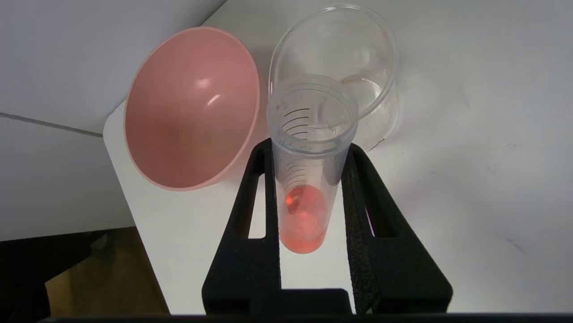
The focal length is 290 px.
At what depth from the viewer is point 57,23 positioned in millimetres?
273

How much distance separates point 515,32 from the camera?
0.765ft

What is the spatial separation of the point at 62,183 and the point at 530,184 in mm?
625

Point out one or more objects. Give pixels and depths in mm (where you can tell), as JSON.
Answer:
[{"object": "beaker", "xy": [357, 54]}, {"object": "red tube", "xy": [309, 179], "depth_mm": 112}, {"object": "pink bowl", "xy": [193, 108], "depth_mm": 322}]

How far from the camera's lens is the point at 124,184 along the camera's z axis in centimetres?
37.4

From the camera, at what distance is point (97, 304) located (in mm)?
1378

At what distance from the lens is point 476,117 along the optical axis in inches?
9.33

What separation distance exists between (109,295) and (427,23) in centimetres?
164.5

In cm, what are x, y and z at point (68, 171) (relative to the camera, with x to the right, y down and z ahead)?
(-34.8, 2.0, 46.3)

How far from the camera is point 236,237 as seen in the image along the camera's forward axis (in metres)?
0.08

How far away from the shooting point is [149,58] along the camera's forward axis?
0.920 ft

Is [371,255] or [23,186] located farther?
[23,186]

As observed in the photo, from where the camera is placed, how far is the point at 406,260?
71mm

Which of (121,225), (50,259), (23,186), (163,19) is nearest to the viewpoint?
(163,19)

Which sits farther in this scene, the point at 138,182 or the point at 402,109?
the point at 138,182

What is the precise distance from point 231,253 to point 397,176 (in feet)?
0.70

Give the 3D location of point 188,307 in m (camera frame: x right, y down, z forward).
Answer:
(-0.106, 0.164, 0.320)

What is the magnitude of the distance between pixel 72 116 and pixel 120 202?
0.36 m
